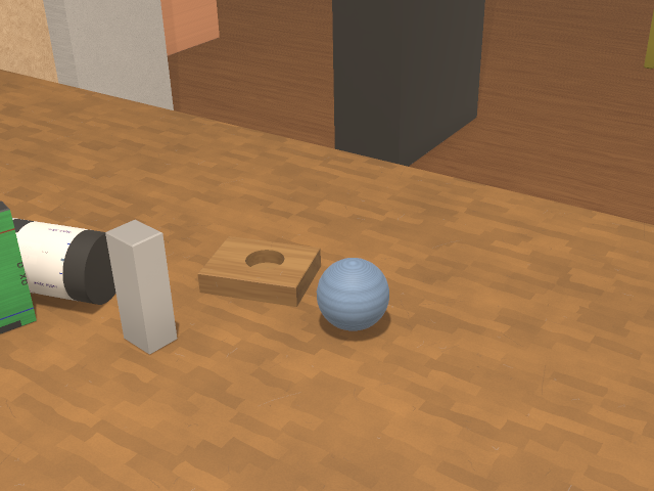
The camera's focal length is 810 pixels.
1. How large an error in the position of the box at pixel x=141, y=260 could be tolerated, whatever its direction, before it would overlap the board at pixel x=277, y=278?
1.7 inches
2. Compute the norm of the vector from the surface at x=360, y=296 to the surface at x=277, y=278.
2.8 inches
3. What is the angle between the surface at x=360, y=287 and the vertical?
42 degrees
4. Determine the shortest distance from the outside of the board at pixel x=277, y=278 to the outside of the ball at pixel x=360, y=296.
0.7 inches
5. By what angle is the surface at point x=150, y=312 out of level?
90 degrees
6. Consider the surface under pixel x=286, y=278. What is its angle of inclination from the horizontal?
0 degrees
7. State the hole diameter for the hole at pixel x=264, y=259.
1.0 inches
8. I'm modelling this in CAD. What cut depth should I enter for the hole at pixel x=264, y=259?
0.4 inches
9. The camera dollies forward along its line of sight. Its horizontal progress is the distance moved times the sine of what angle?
61 degrees
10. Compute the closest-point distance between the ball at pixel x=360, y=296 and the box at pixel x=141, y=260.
3.3 inches
